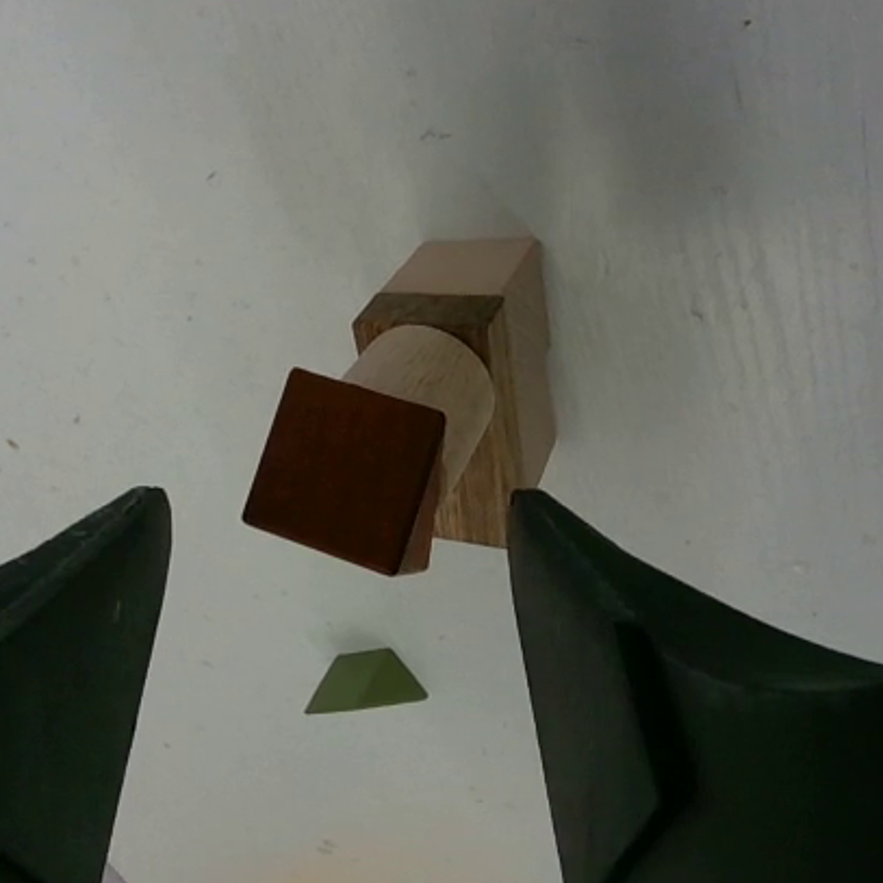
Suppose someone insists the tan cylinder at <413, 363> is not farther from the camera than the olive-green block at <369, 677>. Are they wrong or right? right
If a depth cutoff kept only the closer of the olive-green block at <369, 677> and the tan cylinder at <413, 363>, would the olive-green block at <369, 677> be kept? no
